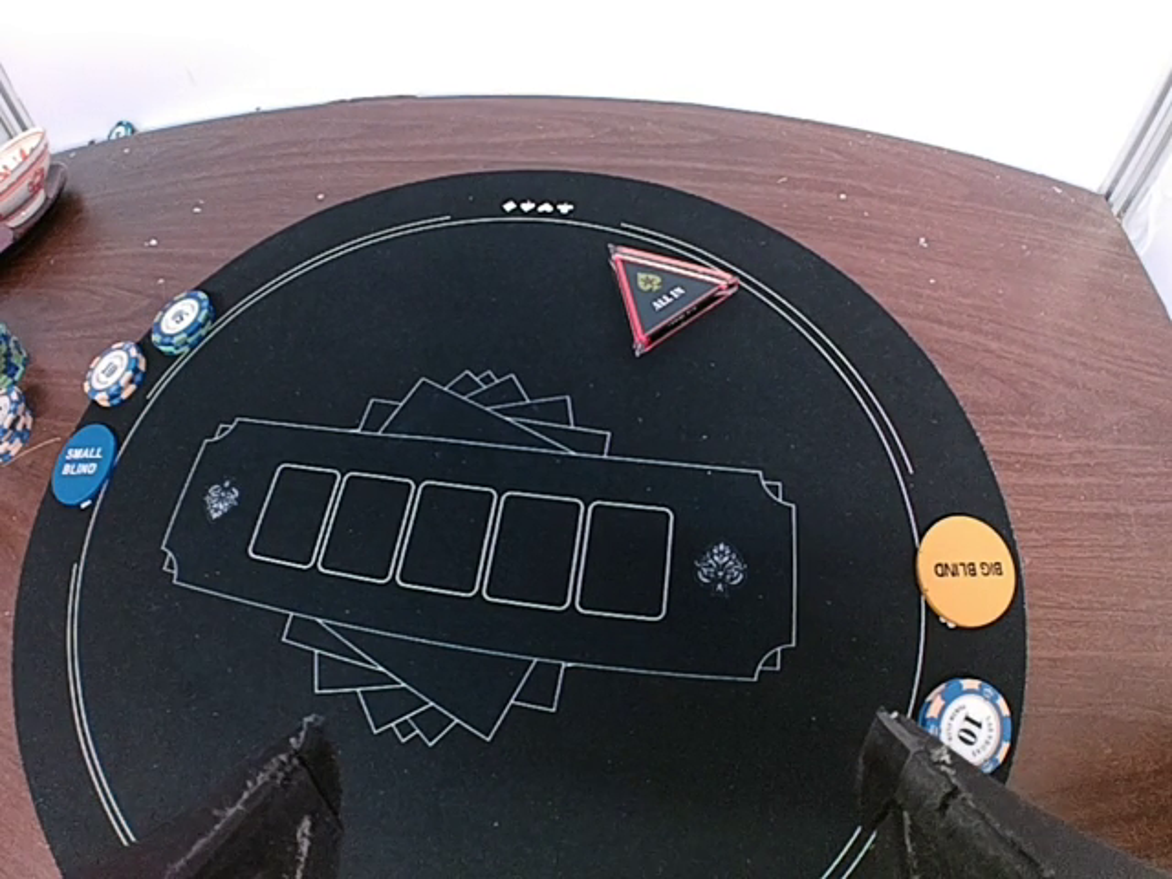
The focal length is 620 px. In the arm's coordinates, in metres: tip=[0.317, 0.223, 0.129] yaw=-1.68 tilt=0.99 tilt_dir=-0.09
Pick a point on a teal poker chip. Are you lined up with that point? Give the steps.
Teal poker chip: at (965, 715)
Going straight down, the gripper lands at: (614, 780)
Offset right in the image ≈ 0.133 m
Offset up in the image ≈ 0.009 m
Image right, in the arm's axes = (cos(yaw), sin(yaw)) = (cos(-1.68), sin(-1.68)) = (-0.109, -0.994)
Image up, in the arm's axes = (-sin(yaw), cos(yaw)) = (0.994, -0.109)
Move = offset right × image right + offset up × image up = 0.133 × (-0.109, -0.994) + 0.009 × (0.994, -0.109) = (-0.006, -0.133) m
New position = tip + move = (0.317, 0.223) + (-0.006, -0.133) = (0.311, 0.090) m
Length of the move = √((-0.006)² + (-0.133)²) = 0.133 m
Lined up (within 0.02 m)? 0.133 ≥ 0.02, so no
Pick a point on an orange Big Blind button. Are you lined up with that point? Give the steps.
Orange Big Blind button: at (965, 572)
Going straight down, the gripper lands at: (614, 780)
Offset right in the image ≈ 0.147 m
Offset up in the image ≈ 0.067 m
Image right, in the arm's axes = (cos(yaw), sin(yaw)) = (cos(-1.68), sin(-1.68)) = (-0.109, -0.994)
Image up, in the arm's axes = (-sin(yaw), cos(yaw)) = (0.994, -0.109)
Move = offset right × image right + offset up × image up = 0.147 × (-0.109, -0.994) + 0.067 × (0.994, -0.109) = (0.051, -0.153) m
New position = tip + move = (0.317, 0.223) + (0.051, -0.153) = (0.368, 0.070) m
Length of the move = √(0.051² + (-0.153)²) = 0.161 m
Lined up (within 0.02 m)? 0.161 ≥ 0.02, so no
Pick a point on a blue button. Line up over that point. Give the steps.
Blue button: at (83, 467)
Going straight down, the gripper lands at: (614, 780)
Offset right in the image ≈ -0.278 m
Offset up in the image ≈ 0.119 m
Image right, in the arm's axes = (cos(yaw), sin(yaw)) = (cos(-1.68), sin(-1.68)) = (-0.109, -0.994)
Image up, in the arm's axes = (-sin(yaw), cos(yaw)) = (0.994, -0.109)
Move = offset right × image right + offset up × image up = -0.278 × (-0.109, -0.994) + 0.119 × (0.994, -0.109) = (0.149, 0.263) m
New position = tip + move = (0.317, 0.223) + (0.149, 0.263) = (0.466, 0.486) m
Length of the move = √(0.149² + 0.263²) = 0.302 m
Lined up to begin with (within 0.02 m)? 0.302 ≥ 0.02, so no
